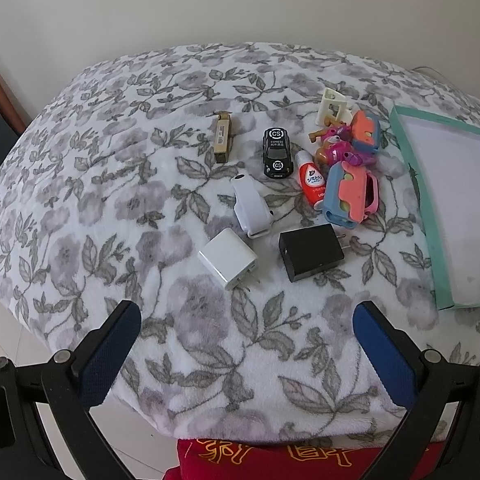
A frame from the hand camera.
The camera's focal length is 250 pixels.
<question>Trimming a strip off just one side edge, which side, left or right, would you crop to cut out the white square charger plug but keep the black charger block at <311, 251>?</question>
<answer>Left.</answer>
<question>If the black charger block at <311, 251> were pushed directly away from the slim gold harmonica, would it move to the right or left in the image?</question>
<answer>Right.</answer>
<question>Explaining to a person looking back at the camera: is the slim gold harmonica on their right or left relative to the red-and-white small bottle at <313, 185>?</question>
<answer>Right.</answer>
